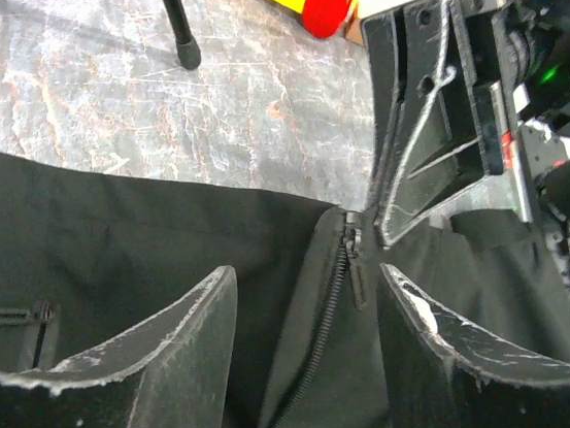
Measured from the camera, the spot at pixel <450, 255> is 35.0 centimeters away.
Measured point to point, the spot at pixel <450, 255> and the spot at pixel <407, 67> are 17.8 centimeters apart.
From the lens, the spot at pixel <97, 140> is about 32.3 centimeters away.
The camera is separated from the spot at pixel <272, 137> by 37.7 centimeters.
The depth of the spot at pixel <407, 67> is 22.9 centimeters.
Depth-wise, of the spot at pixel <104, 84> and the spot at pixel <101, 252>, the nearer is the spot at pixel <101, 252>.
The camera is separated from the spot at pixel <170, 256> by 29.6 centimeters.
